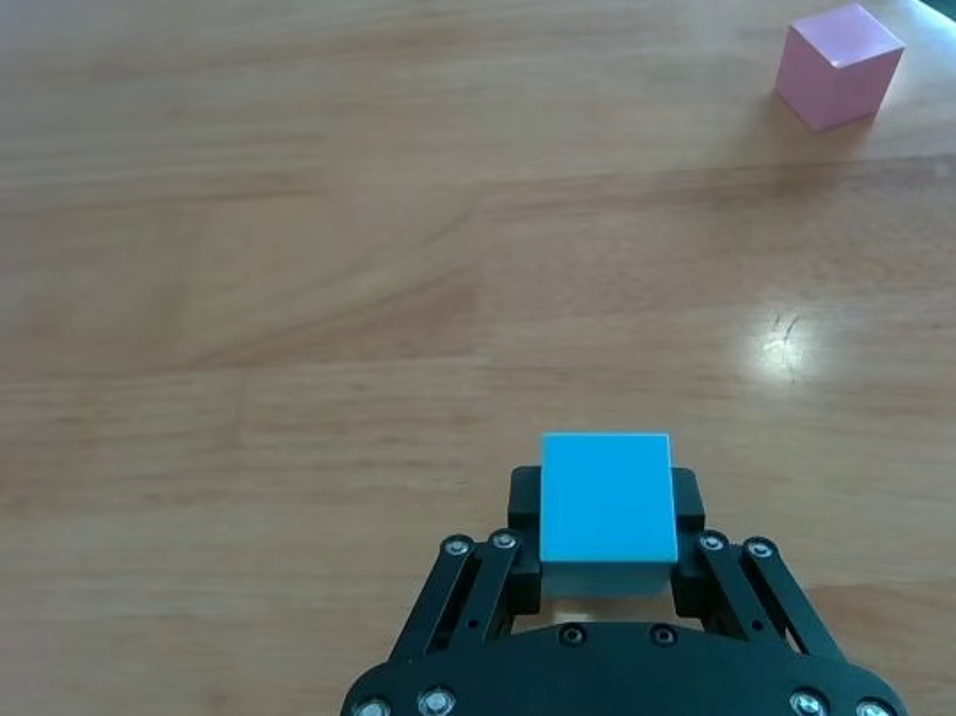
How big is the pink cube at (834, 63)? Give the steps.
Physical size ≈ 4.7 cm
Edges: (794, 23), (878, 107)
Size in pixels = √((878 − 794)² + (107 − 23)²) = 119 px
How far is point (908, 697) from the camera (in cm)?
16.5
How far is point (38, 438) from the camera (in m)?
0.22
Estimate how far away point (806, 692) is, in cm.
9.8
